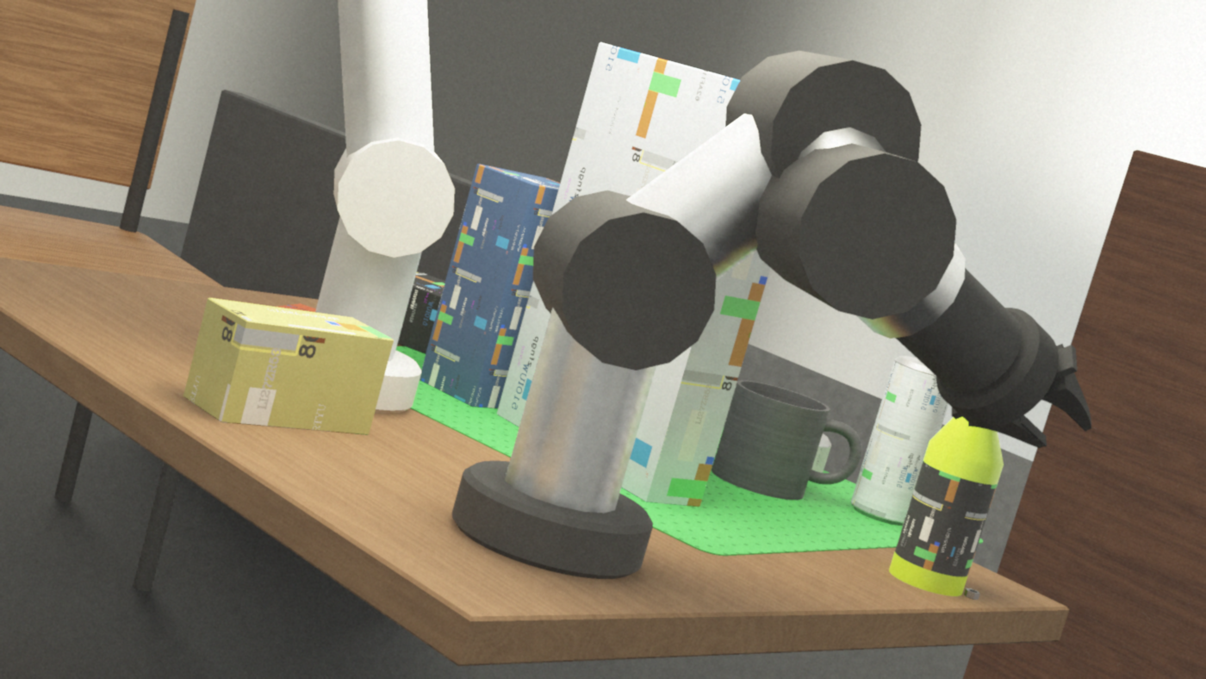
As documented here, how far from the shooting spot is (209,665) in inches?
98.22

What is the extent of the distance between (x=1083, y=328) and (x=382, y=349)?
2172 millimetres

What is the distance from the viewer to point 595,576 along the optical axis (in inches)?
44.00

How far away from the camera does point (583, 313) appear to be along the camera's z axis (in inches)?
42.85

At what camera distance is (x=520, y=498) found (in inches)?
44.05

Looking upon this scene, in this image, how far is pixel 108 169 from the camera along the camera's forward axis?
2.907m

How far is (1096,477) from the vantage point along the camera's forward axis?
318.9cm

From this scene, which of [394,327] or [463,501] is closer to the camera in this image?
[463,501]

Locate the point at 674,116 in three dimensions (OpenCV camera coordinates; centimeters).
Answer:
(5.4, -16.7, 138.1)

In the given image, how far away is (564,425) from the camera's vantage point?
1121mm

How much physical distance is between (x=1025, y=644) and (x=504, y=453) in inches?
82.61

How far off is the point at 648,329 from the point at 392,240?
1.096 feet

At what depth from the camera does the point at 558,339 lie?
3.687ft

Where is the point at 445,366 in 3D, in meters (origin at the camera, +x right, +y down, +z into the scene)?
(-0.132, 0.023, 1.539)

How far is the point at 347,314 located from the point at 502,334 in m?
0.165

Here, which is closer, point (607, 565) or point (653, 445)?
point (607, 565)

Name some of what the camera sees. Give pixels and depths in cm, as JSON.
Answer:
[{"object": "box", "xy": [287, 368], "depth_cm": 126.1}, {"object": "can", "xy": [898, 442], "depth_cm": 150.6}]

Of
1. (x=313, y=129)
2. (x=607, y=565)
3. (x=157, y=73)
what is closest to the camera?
(x=607, y=565)
